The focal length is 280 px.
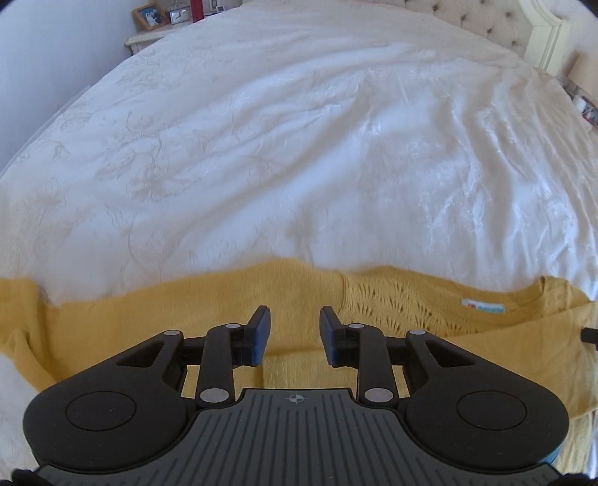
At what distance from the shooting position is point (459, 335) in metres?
0.189

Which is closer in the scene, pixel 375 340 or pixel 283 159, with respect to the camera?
pixel 375 340

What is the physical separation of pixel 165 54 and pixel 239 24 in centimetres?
23.2

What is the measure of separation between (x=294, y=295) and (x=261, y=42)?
0.545 meters

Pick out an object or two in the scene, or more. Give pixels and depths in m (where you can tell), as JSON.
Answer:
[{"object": "openwork lace panel", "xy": [389, 303]}, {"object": "white bedspread", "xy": [299, 150], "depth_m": 0.287}, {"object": "white neck label", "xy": [484, 305], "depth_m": 0.202}, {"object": "sweater", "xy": [150, 322], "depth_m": 0.182}]

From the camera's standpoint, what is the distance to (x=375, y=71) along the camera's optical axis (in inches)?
16.59

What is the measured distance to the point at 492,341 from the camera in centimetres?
18.4

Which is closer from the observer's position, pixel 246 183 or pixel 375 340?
pixel 375 340

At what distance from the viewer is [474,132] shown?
1.138 ft

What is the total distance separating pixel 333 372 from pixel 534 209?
332 mm

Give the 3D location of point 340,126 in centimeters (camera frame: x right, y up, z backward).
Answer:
(5.3, 15.2, -31.3)

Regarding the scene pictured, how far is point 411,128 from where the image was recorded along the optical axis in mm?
330

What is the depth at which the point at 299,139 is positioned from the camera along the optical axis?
296mm

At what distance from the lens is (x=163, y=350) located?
0.081 m

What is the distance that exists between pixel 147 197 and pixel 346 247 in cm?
19.8

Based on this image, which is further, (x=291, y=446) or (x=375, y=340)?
(x=375, y=340)

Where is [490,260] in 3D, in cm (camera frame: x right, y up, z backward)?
(19.0, -0.9, -22.8)

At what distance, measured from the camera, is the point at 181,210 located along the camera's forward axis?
0.243m
